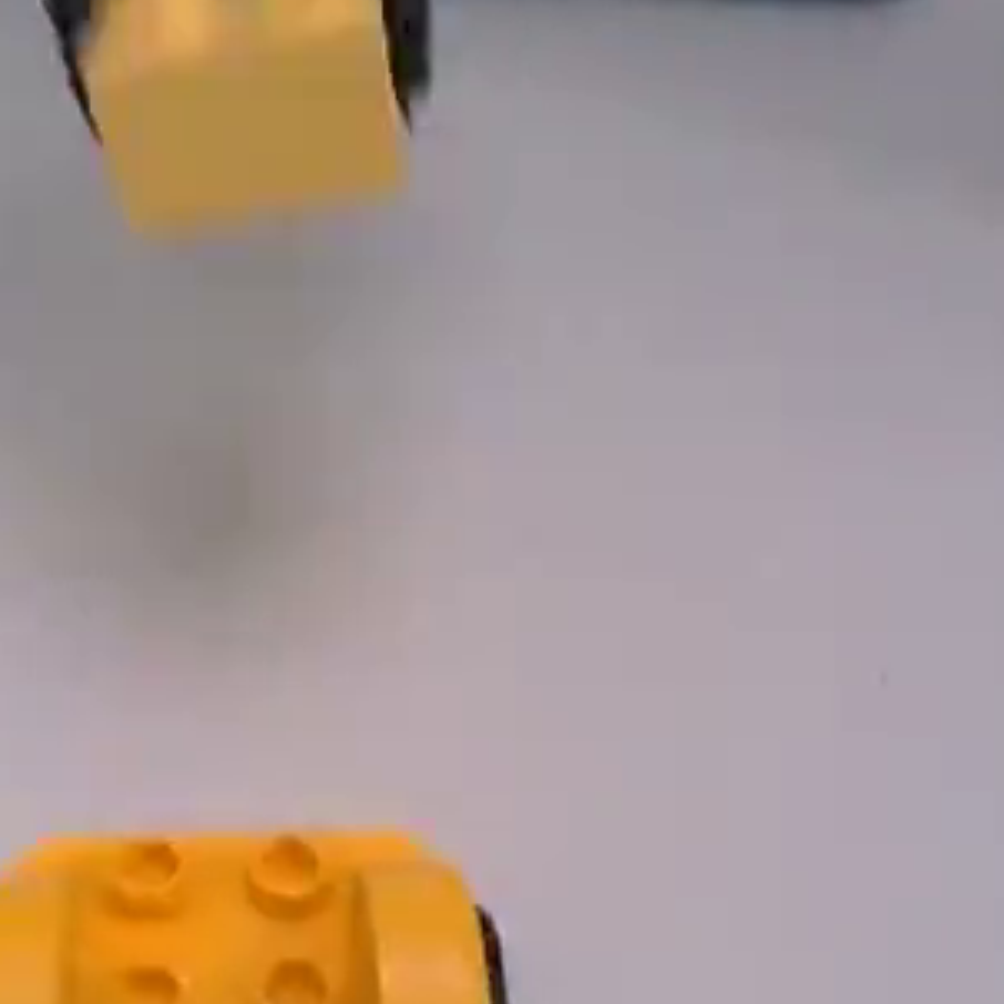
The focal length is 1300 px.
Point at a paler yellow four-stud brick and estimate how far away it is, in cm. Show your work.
Pixel: (241, 71)
Opposite edges: (90, 97), (385, 42)
Span in the image = sqrt((385 - 90)**2 + (97 - 42)**2) = 300 px
Physical span ~ 3.2 cm
Distance = focal length * physical span / span in the image = 1300 * 3.2 / 300 = 13.9 cm
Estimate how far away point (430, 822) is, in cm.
18.6
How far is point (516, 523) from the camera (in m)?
0.227
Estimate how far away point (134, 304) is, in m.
0.265
